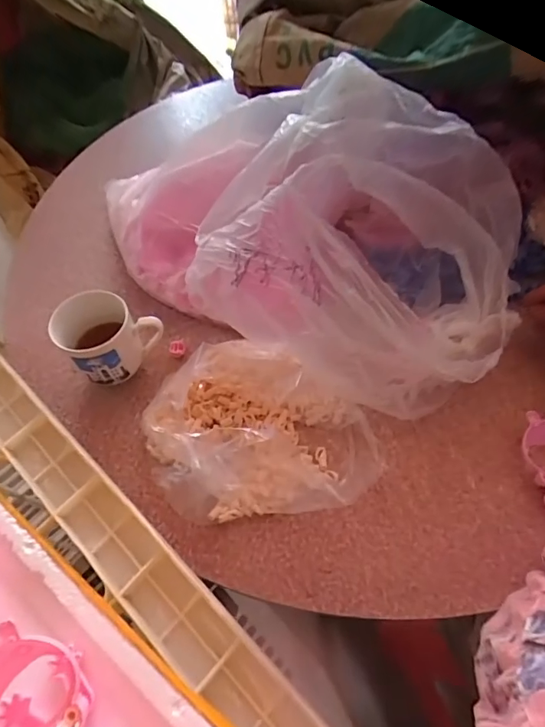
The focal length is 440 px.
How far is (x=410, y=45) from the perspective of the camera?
533mm

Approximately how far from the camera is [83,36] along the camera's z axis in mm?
1387

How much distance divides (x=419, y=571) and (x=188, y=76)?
5.274 ft

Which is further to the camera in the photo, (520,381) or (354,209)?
(354,209)

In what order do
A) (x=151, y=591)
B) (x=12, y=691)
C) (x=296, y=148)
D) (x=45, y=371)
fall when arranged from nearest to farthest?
1. (x=12, y=691)
2. (x=151, y=591)
3. (x=296, y=148)
4. (x=45, y=371)

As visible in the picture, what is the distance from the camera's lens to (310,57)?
605 millimetres

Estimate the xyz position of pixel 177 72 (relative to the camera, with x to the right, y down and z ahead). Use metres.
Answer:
(-0.293, -0.903, 1.361)

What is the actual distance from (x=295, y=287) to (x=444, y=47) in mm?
356

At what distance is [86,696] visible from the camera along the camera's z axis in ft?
0.88

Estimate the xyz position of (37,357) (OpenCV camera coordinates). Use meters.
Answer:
(-0.290, -0.007, 0.541)

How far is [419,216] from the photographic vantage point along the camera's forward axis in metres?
0.50

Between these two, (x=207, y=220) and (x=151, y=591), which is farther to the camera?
(x=207, y=220)

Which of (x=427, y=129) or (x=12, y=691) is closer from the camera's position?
(x=12, y=691)

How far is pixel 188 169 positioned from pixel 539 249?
0.46 meters

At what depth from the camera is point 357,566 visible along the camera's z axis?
406 millimetres

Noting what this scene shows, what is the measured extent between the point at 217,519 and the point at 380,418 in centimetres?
20.4

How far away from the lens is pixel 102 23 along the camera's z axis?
134.9cm

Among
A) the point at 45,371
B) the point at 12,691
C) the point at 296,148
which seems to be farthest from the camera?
the point at 45,371

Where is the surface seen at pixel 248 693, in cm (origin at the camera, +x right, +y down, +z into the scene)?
(-1.6, 22.4, 29.8)

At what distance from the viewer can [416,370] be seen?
1.556 feet

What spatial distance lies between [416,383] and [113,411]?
0.34 metres

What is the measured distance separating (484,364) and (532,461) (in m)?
0.11

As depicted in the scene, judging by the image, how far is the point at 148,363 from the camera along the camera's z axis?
0.52 meters
